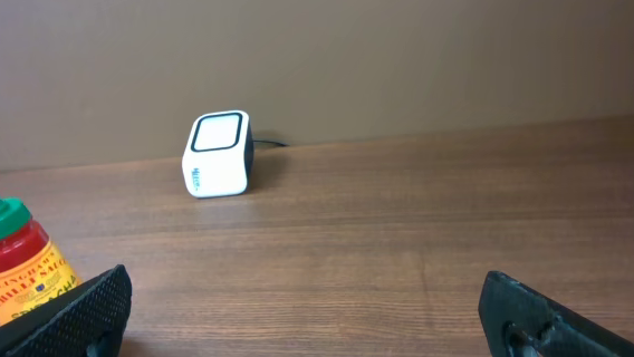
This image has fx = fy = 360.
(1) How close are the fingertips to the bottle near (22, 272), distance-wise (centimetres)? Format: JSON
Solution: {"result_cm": 23.5}
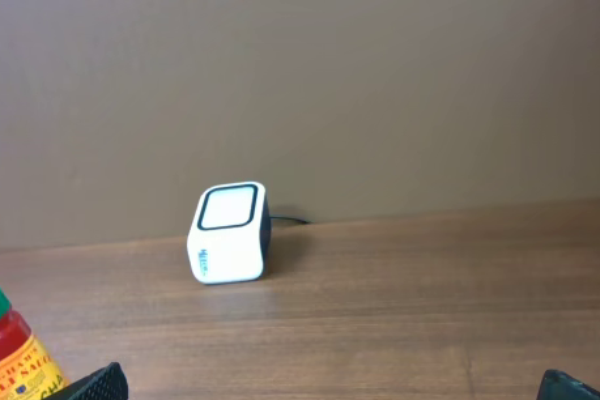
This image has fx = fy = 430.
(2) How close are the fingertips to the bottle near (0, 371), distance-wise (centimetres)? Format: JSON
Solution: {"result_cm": 23.5}
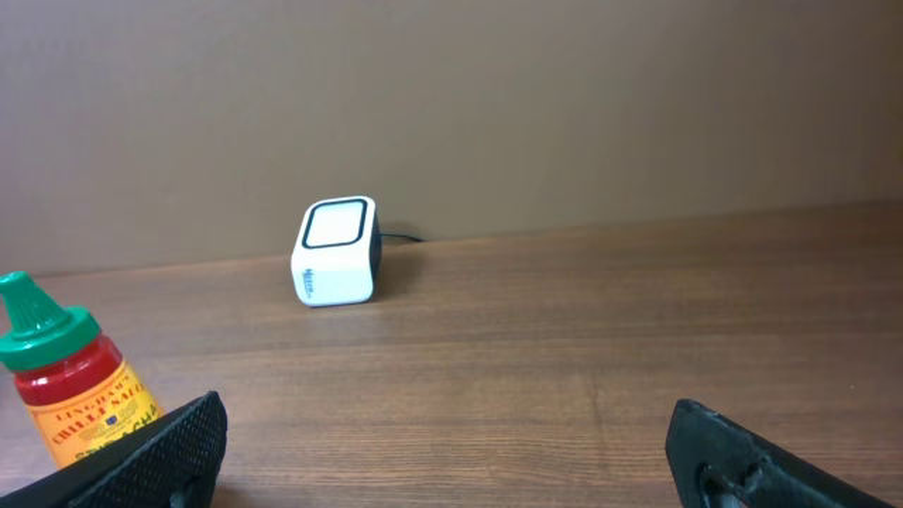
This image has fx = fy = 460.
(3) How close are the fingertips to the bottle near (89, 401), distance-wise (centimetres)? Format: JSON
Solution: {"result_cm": 23.5}
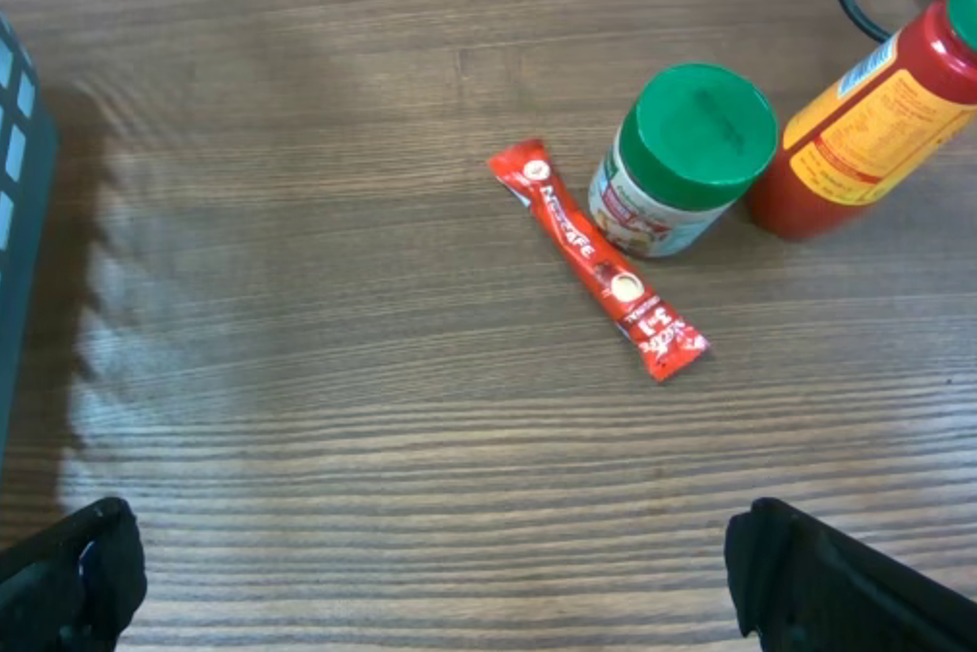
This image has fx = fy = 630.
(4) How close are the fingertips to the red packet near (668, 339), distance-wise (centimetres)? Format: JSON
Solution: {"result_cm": 25.8}
